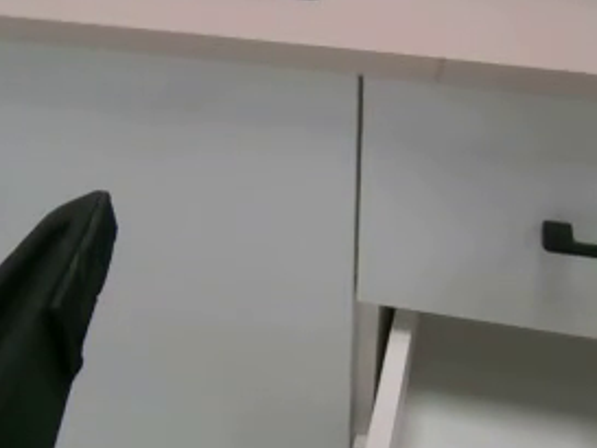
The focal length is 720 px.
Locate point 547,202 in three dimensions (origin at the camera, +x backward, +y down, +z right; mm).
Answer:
(-495, -15, 174)

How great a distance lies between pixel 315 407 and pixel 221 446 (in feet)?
0.485

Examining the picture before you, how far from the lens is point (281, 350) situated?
66.1cm

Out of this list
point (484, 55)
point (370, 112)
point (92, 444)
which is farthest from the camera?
point (92, 444)

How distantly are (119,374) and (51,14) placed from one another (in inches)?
15.53

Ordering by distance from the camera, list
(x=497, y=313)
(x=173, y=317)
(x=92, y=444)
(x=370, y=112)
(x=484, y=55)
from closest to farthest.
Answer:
(x=484, y=55) < (x=370, y=112) < (x=497, y=313) < (x=173, y=317) < (x=92, y=444)

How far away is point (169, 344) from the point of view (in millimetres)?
697

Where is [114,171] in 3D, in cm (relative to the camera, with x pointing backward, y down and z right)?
(-57.6, -4.1, -14.4)

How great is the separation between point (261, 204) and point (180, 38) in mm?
145

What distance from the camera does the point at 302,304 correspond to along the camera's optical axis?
61.6 centimetres

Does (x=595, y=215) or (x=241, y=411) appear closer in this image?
(x=595, y=215)

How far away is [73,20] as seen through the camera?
48.1cm

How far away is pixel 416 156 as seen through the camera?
0.497 m

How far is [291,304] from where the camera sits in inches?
24.40

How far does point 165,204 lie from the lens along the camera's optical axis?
1.917 feet

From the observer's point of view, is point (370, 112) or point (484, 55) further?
point (370, 112)

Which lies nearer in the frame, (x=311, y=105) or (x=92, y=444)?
(x=311, y=105)

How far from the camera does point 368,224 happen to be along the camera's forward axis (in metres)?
0.544

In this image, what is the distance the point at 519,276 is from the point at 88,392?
0.487m

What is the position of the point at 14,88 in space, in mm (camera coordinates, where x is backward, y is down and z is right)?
(-550, -100, -211)

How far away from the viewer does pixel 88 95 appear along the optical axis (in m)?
0.534

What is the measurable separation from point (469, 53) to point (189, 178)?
0.773ft

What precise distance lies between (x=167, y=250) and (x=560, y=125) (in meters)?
0.334
